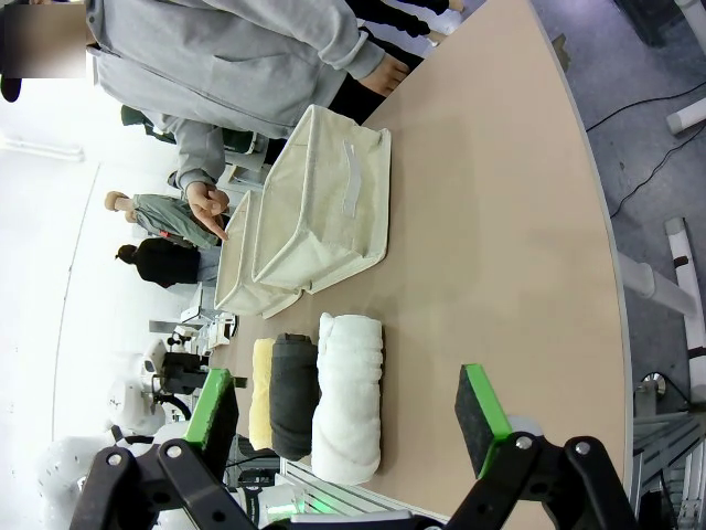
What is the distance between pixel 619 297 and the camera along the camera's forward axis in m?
0.253

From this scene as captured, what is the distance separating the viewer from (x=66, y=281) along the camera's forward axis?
404.3cm

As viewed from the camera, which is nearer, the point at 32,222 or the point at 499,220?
the point at 499,220

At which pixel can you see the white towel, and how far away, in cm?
[351, 398], 46.3 cm

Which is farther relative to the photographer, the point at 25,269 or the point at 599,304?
the point at 25,269

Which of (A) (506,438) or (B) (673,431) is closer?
(A) (506,438)

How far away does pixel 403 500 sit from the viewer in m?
0.419

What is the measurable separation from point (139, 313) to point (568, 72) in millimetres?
4914

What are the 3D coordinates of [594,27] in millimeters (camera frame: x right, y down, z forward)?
(938, -959, 1143)

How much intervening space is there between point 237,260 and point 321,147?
525 mm

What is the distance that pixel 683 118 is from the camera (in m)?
0.813

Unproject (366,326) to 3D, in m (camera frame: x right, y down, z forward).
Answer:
(0.016, 0.067, 0.496)

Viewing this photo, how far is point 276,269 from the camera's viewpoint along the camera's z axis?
2.073 feet

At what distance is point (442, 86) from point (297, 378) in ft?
1.628

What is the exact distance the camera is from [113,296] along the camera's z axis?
4345 millimetres

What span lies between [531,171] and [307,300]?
53.5 centimetres

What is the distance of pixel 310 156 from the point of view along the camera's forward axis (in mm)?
516

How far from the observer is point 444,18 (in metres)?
2.011
